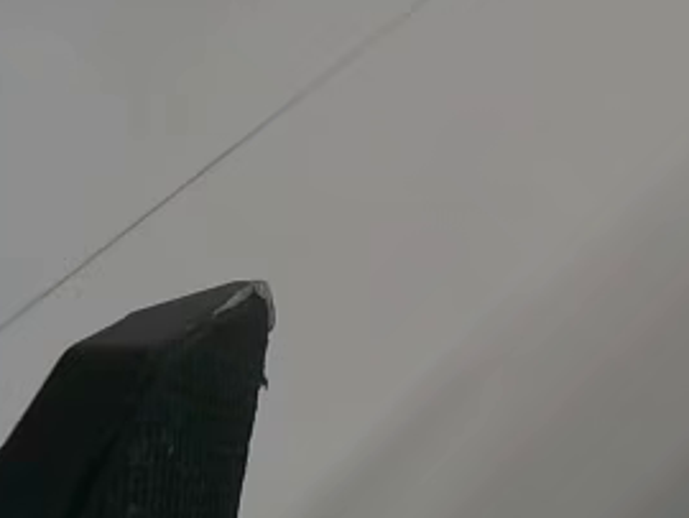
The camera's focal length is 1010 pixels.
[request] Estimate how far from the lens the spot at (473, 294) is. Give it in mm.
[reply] 211 mm.
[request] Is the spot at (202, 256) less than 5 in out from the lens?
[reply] Nope.
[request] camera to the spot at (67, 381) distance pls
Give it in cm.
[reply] 8.0 cm.
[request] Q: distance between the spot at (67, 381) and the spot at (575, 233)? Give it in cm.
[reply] 14.5 cm.
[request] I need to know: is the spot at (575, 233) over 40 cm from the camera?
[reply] Nope.
